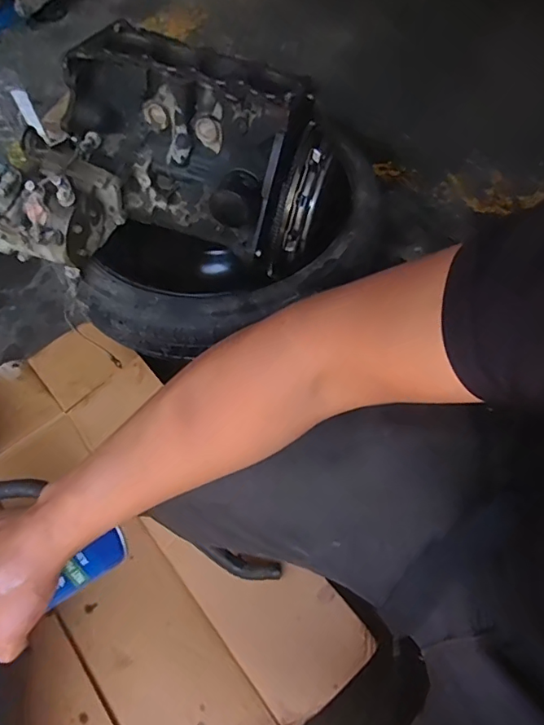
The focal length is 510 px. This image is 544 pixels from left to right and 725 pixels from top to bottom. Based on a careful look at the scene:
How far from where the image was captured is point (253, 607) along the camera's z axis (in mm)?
703

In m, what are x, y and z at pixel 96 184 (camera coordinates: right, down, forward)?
(-0.292, -0.296, 0.849)

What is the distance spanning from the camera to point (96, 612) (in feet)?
2.374

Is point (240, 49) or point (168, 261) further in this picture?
point (240, 49)

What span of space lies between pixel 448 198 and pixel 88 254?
31.32 inches

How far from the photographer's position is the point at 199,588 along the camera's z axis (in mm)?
731

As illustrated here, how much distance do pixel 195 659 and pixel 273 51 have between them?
164.9 centimetres

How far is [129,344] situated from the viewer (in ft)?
2.939

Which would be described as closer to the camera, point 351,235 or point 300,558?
point 300,558

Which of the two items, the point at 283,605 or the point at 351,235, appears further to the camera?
the point at 351,235

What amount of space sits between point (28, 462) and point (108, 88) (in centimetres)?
62.3

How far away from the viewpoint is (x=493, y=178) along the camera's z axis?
1.185 m

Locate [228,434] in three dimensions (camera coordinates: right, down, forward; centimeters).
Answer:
(-2.8, 4.7, 32.9)

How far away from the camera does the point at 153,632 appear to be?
712mm

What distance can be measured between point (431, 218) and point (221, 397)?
929 mm

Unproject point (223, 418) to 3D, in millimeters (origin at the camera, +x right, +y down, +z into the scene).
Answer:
(-31, 35, 323)

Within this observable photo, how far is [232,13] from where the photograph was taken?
170.2 cm

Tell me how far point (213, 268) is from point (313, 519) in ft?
2.169

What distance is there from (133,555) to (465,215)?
96.0cm

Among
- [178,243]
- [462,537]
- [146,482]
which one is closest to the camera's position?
[146,482]

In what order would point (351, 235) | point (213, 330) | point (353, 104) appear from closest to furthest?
point (213, 330) → point (351, 235) → point (353, 104)

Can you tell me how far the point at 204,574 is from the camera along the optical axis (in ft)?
2.406

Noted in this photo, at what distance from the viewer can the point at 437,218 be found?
1107mm
